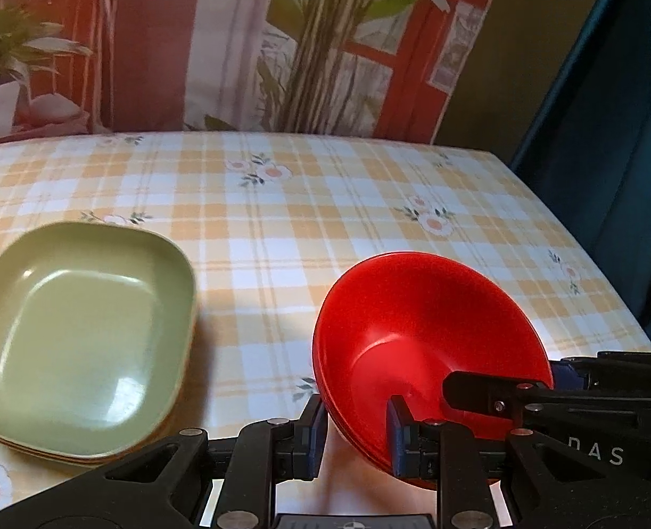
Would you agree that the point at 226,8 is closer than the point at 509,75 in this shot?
Yes

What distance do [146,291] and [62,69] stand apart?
0.423 metres

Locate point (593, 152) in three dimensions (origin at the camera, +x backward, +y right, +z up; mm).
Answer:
(-468, 383, 176)

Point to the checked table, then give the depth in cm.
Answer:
[310,216], 37.2 cm

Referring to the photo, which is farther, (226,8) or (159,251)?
(226,8)

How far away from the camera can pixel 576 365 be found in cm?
16.6

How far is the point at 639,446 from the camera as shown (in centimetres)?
7.8

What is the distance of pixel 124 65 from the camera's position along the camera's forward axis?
451 millimetres

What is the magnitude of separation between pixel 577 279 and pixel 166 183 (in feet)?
1.530

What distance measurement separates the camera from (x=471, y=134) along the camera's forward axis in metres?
0.666

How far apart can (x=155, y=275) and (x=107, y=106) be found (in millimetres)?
396

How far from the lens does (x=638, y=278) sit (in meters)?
0.385

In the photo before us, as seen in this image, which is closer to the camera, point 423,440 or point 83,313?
point 423,440

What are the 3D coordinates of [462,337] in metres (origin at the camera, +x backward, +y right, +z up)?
(-0.201, 0.073, -0.038)

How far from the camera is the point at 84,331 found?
22.5cm

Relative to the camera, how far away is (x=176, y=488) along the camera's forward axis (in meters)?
0.065

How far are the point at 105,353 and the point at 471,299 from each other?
220mm

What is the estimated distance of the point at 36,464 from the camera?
6.31 inches
